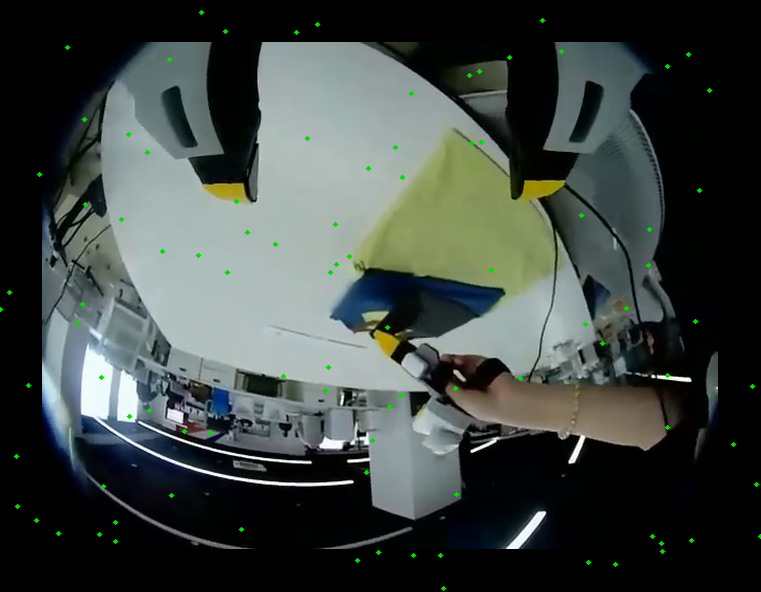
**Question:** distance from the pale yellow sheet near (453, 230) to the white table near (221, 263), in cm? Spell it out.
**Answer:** thirty-eight centimetres

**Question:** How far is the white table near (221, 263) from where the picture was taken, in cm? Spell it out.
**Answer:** thirty-one centimetres

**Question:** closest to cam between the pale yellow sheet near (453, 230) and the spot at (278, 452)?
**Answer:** the pale yellow sheet near (453, 230)

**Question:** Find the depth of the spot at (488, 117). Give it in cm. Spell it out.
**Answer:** sixteen centimetres

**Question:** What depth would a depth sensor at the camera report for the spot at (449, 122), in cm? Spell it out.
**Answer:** seventeen centimetres

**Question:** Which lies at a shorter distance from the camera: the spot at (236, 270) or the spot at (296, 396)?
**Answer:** the spot at (236, 270)

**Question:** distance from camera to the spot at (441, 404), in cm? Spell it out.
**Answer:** twenty-five centimetres

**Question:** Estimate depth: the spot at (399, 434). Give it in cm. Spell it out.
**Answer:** two hundred sixty-eight centimetres

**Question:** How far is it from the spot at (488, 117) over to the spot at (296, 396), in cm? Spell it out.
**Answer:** two hundred eighty-four centimetres

